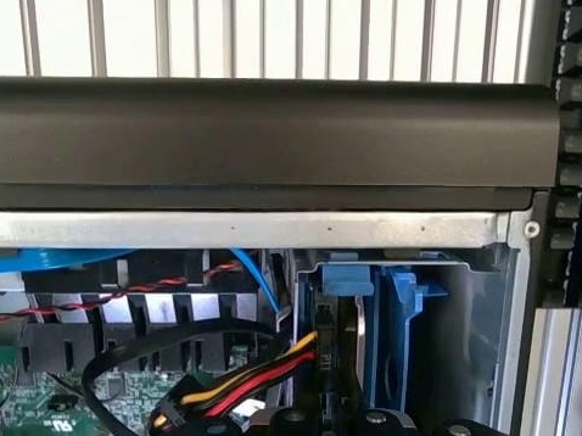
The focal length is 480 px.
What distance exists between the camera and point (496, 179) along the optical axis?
0.14 metres

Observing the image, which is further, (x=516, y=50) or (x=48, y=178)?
(x=516, y=50)

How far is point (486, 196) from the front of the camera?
0.14m

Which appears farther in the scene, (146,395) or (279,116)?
(146,395)

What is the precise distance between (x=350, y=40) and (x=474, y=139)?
0.19 m

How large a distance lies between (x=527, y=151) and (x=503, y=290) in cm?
4.6

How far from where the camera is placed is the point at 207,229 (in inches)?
5.56

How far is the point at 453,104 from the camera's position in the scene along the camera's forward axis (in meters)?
0.14

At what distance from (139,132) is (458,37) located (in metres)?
0.24

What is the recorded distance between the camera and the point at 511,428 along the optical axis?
0.16 m

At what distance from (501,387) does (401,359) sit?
0.138ft

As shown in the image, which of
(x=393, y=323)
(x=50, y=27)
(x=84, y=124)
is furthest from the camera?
(x=50, y=27)

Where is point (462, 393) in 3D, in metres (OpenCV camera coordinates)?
(0.072, 0.074, 0.196)

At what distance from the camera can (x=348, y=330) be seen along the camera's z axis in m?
0.17

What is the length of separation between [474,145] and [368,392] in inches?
4.91

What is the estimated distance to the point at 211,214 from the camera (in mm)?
141

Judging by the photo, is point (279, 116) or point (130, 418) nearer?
point (279, 116)

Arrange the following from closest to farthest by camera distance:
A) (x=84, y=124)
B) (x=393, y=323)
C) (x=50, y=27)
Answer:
(x=84, y=124) → (x=393, y=323) → (x=50, y=27)

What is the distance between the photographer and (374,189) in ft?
0.47

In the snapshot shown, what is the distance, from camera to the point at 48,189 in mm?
137

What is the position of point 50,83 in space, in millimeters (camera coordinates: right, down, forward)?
(-70, -39, 140)

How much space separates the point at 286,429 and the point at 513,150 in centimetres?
10.2

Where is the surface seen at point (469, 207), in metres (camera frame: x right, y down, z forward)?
(0.054, -0.003, 0.144)
